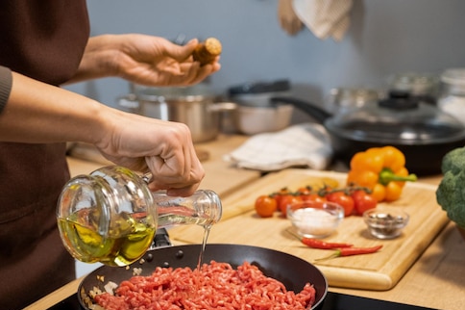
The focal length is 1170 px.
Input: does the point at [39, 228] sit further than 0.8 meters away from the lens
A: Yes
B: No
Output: A
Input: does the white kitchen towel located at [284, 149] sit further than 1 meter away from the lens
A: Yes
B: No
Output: A
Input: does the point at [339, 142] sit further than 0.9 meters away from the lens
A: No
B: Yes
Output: B
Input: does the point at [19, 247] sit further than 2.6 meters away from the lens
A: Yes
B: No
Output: B
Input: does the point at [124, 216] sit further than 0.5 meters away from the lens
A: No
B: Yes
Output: B
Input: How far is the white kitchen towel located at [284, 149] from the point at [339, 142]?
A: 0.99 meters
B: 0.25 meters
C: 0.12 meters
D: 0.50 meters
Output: C
